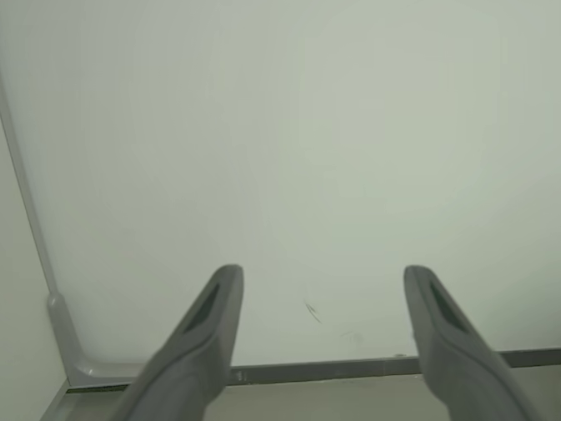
Query: what is the distance from camera to pixel (121, 336) minus the distance to pixel (409, 73)
[cm] Round it. Digits only.
Result: 16
Query: Can you tell me whether pixel (393, 324) or pixel (249, 27) is closer to the camera?
Result: pixel (249, 27)
Query: Depth reading at pixel (83, 362), in cm? Round it. Digits only.
Result: 80
Query: How far off is pixel (77, 185) from whoever took this picture, in cm? Round it. Digits only.
Result: 75
Query: Give the depth of pixel (27, 61) relative to the camera. [cm] Round it. Digits only.
Result: 70
Query: From pixel (121, 336), how far is pixel (83, 362), in cm? Round it. Digits only.
Result: 8
Query: Give an estimate of the distance between pixel (393, 324) and pixel (27, 61). [cm] Round it. Digits only.
Result: 81
